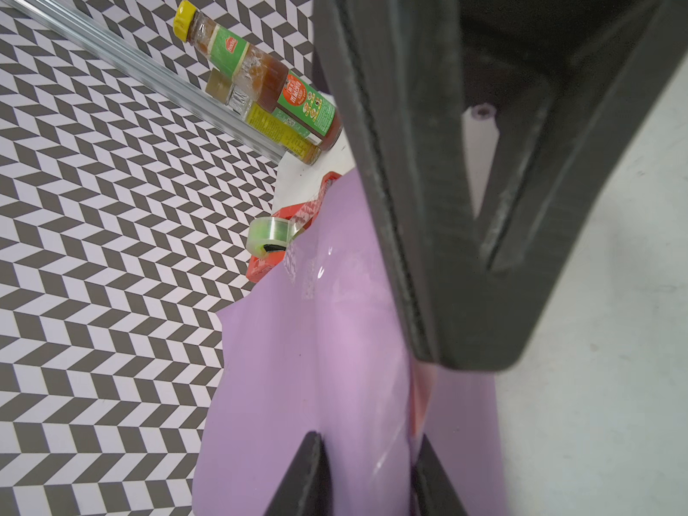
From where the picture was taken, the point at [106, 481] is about 309 millimetres away.
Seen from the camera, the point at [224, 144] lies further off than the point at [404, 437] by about 588 millimetres.
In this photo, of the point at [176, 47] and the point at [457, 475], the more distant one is the point at [176, 47].
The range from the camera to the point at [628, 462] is 90 millimetres.
